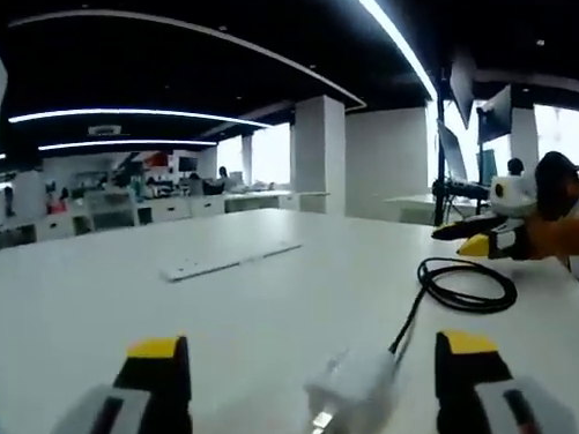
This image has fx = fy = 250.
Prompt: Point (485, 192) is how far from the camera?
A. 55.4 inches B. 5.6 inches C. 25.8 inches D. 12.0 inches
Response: C

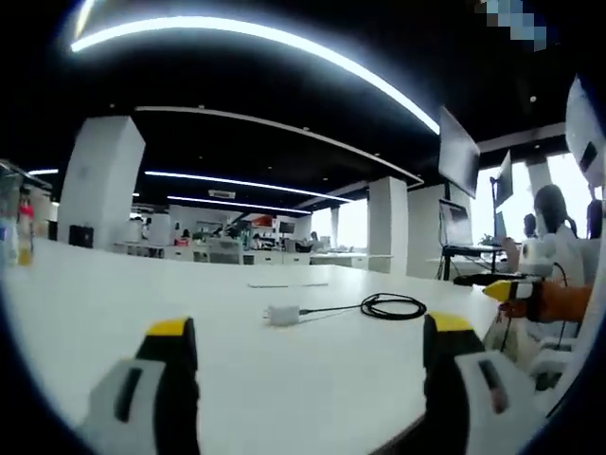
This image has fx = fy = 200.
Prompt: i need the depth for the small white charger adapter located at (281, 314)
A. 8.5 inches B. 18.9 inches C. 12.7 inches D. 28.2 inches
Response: C

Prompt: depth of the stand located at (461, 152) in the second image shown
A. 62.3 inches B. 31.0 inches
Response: B

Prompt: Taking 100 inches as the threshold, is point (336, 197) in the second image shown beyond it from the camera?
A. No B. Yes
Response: B

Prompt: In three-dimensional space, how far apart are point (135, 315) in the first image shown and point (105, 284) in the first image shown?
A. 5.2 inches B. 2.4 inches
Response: A

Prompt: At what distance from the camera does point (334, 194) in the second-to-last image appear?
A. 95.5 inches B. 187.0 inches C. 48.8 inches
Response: B

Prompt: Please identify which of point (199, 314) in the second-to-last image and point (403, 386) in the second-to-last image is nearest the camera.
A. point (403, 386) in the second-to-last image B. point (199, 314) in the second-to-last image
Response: A

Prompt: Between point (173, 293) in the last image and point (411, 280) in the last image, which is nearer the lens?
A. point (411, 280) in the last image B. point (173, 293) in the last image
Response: B

